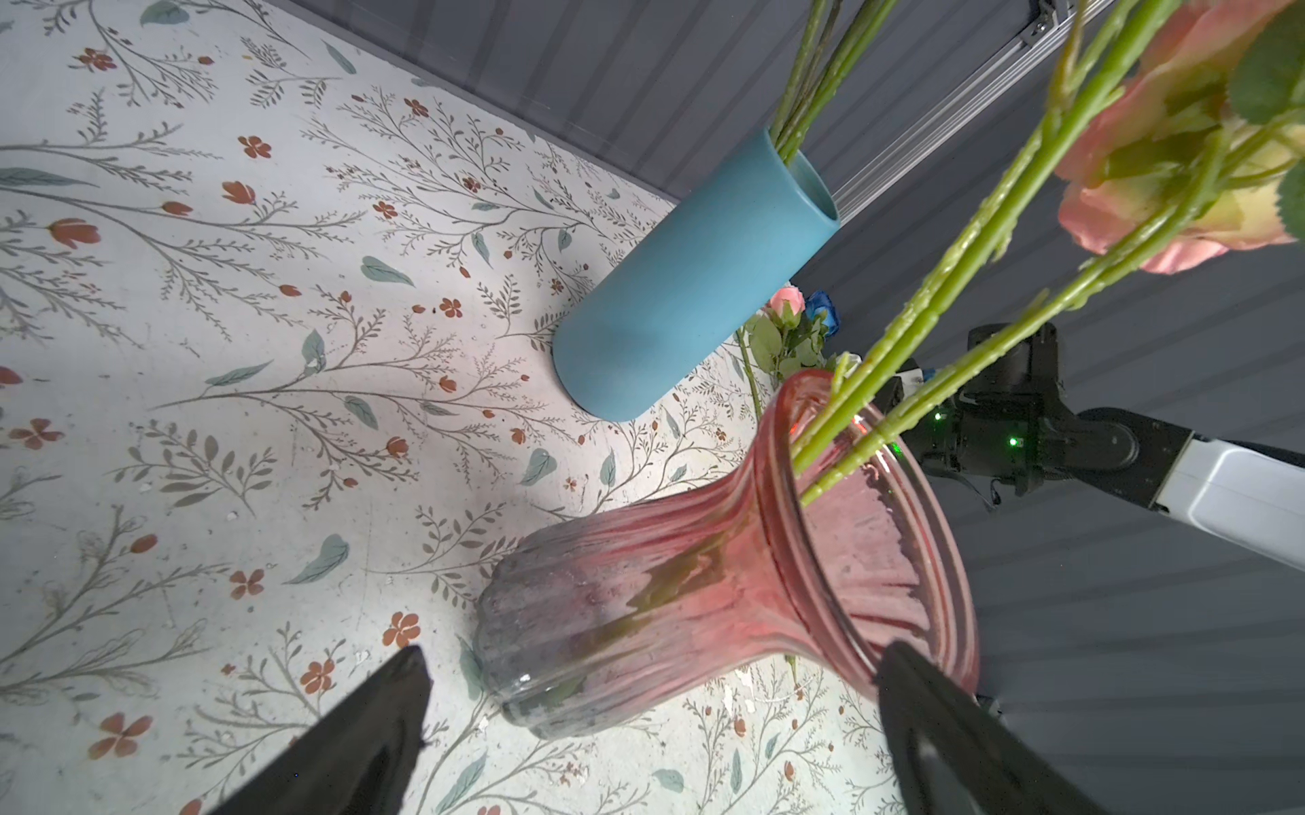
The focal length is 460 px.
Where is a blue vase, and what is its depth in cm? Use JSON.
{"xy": [754, 222], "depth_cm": 25.2}
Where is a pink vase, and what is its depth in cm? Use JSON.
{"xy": [646, 595], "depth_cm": 17.6}
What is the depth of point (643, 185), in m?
0.613
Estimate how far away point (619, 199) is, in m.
0.546
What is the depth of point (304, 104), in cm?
32.5
